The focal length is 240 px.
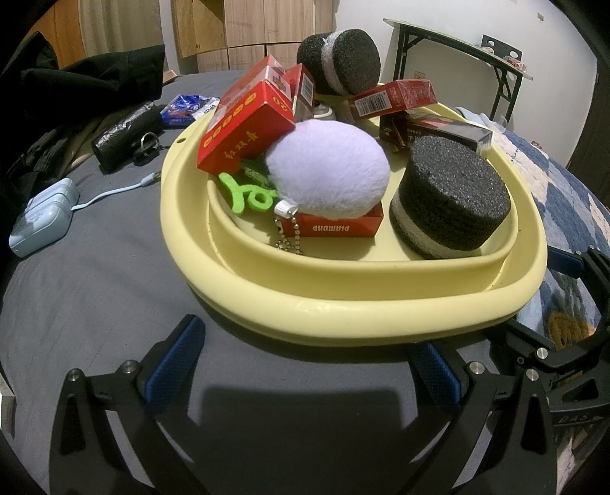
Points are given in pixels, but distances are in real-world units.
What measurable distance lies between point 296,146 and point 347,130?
0.98 inches

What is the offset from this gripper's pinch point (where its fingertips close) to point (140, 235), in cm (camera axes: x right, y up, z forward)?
(-11.8, 4.6, 1.3)

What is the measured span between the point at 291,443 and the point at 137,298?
0.117 m

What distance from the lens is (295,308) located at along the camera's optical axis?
0.070 metres

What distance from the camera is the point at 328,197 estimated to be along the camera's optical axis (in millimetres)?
90

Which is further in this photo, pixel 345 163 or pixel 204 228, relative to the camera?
pixel 204 228

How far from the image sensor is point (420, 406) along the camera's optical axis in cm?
8.5

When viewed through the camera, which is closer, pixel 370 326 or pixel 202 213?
pixel 370 326

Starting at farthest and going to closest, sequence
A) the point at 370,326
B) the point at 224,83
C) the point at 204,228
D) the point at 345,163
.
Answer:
the point at 224,83 → the point at 204,228 → the point at 345,163 → the point at 370,326

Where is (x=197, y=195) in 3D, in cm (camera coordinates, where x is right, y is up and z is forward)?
(-5.6, 3.0, 11.6)

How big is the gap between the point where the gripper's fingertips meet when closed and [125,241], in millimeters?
138

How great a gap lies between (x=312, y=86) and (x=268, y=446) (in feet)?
0.737

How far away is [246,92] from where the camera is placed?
0.104 metres

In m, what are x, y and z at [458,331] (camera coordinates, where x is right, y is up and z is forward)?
(0.056, -0.029, 0.067)

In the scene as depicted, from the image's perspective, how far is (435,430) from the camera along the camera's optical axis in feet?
0.247

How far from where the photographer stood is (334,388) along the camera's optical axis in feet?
0.306

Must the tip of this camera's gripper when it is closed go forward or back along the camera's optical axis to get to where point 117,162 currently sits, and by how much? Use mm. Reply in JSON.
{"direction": "forward", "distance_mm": 60}

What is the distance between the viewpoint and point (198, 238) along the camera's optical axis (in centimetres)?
10.0

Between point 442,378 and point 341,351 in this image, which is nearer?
point 442,378

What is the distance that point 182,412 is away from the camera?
0.269 ft

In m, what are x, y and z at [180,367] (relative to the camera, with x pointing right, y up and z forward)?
(-0.051, -0.049, 0.081)

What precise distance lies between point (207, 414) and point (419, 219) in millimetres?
139

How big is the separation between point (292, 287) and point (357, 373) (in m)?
0.052

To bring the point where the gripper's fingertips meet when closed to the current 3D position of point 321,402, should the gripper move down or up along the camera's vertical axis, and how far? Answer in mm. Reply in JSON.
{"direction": "down", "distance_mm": 33}

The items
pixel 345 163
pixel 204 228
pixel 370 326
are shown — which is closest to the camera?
pixel 370 326

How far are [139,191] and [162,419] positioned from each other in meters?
0.182

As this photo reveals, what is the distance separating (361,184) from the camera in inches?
3.47
